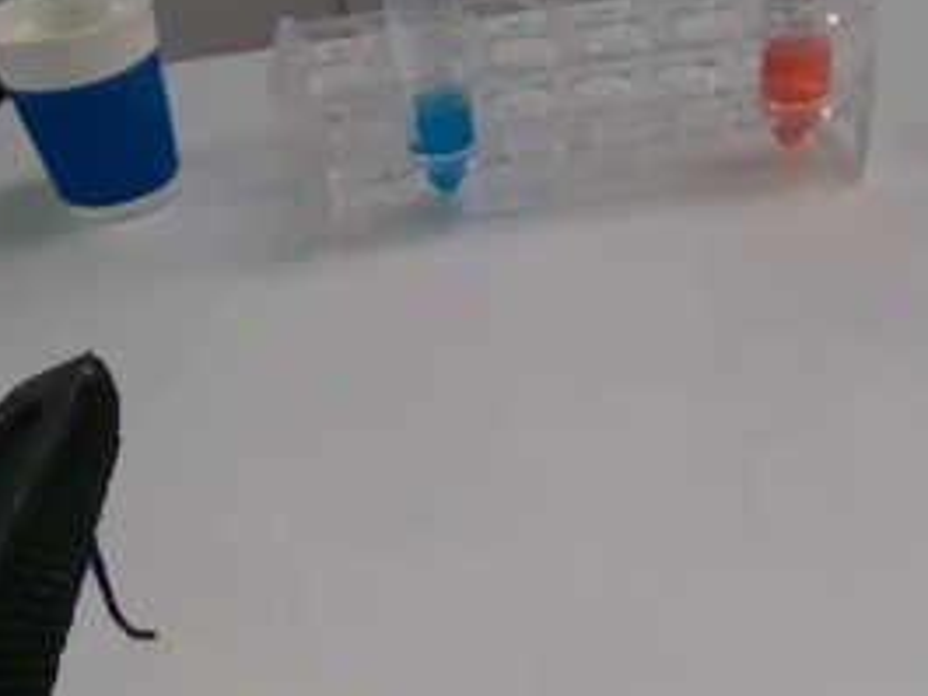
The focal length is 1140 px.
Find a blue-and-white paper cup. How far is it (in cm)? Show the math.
Pixel: (68, 36)
Endpoints: (18, 112), (163, 87)
Apparent span = sqrt((163 - 18)^2 + (112 - 87)^2) = 147 px
True span ≈ 6.4 cm
Distance = focal length * true span / apparent span = 1140 * 6.4 / 147 = 49.6 cm
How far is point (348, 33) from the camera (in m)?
0.488
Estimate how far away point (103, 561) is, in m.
0.357
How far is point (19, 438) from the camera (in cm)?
10.1
